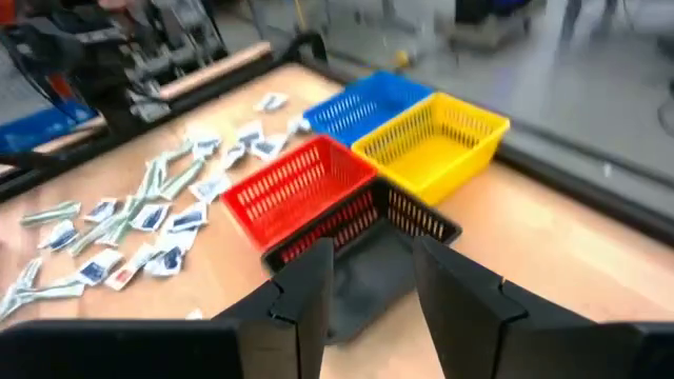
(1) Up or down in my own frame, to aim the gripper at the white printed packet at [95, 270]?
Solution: down
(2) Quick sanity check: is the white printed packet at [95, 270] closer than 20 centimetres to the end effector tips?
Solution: no
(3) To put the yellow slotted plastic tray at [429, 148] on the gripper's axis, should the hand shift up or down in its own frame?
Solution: down
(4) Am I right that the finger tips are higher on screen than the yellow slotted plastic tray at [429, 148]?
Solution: no
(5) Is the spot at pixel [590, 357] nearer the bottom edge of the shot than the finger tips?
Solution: yes
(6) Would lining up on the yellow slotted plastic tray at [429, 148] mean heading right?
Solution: yes
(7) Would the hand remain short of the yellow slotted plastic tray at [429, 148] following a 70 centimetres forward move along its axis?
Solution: no
